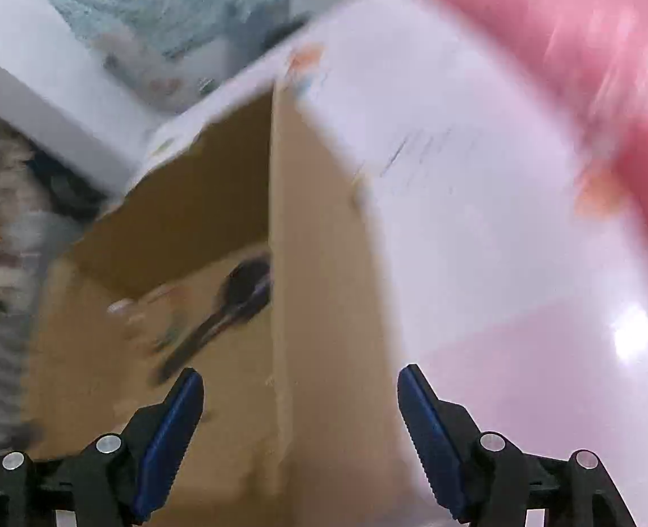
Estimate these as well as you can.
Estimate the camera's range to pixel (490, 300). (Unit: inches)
Approximately 6.6 inches
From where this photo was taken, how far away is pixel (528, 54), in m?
Approximately 0.211 meters
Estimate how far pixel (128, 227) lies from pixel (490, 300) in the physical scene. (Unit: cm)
Approximately 28.5 centimeters
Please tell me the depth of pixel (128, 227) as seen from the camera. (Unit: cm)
Approximately 27.4 centimeters
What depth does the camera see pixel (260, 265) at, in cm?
Approximately 26.9 centimeters
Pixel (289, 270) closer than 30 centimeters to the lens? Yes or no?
Yes
